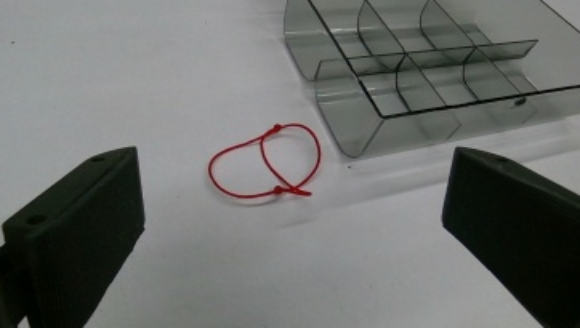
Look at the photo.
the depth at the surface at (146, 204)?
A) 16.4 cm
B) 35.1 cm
A) 16.4 cm

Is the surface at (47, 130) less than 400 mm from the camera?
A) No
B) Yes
B) Yes

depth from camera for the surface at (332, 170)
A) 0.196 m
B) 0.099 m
A) 0.196 m

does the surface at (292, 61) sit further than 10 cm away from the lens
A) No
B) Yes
B) Yes

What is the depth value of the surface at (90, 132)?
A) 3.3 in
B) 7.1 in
B) 7.1 in

